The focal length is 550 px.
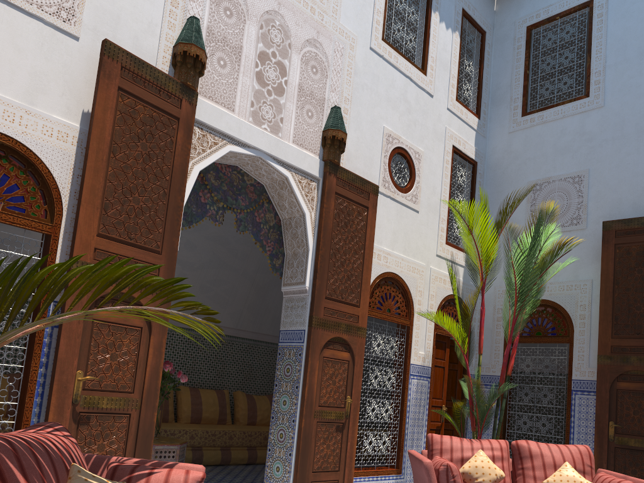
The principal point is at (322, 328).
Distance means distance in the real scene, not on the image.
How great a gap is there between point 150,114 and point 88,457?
183 centimetres

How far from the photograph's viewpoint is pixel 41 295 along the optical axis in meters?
1.84

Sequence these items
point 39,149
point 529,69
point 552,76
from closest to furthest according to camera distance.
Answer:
point 39,149, point 529,69, point 552,76

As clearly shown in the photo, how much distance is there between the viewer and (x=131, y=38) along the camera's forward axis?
2.98m

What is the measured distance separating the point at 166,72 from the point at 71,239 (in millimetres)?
1136

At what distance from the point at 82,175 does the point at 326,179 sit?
1.75m

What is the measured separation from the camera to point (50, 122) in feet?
8.77

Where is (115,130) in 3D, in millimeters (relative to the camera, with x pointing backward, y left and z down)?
(-2801, 1050, -1007)

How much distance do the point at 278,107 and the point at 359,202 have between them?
0.91 metres

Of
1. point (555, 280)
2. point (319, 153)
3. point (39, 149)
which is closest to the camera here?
point (39, 149)

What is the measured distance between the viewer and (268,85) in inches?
143

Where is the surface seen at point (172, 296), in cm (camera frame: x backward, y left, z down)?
(-225, 61, -13)

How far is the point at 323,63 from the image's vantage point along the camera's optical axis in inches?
158

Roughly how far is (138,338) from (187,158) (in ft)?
3.50

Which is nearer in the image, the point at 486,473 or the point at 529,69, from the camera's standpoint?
the point at 486,473

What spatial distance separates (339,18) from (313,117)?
874 mm

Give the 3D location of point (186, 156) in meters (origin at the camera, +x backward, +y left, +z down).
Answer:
(-3.12, 0.77, -0.98)

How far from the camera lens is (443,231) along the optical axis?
5.09 m

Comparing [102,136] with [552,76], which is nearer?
[102,136]

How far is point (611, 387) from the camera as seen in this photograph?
4.42m

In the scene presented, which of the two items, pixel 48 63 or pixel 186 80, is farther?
pixel 186 80

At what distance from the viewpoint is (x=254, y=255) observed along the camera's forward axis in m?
6.45

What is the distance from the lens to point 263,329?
652cm
